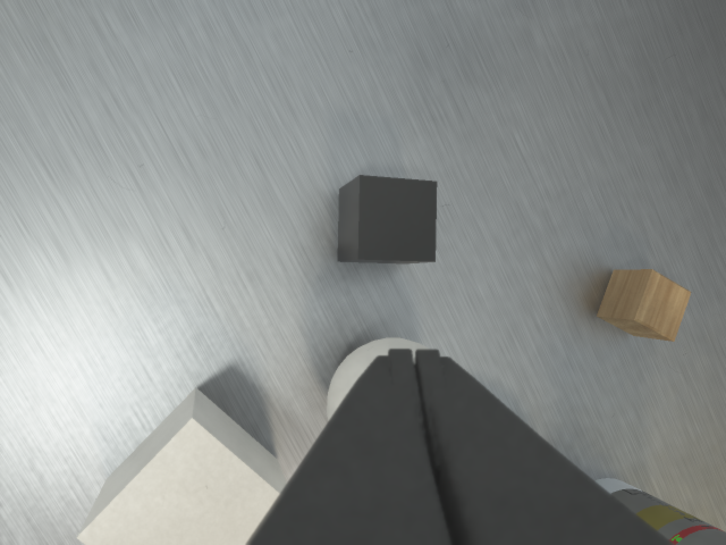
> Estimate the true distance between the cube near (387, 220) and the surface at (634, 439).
Estimated: 20.1 centimeters.
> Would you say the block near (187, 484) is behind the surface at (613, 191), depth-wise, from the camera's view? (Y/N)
N
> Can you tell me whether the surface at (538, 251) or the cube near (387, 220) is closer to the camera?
Should be the cube near (387, 220).
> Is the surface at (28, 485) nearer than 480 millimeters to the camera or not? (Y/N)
Y
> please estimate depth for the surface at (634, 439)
The camera is 28.8 centimeters from the surface at (634, 439).
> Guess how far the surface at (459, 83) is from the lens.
It's 25.8 centimeters away.
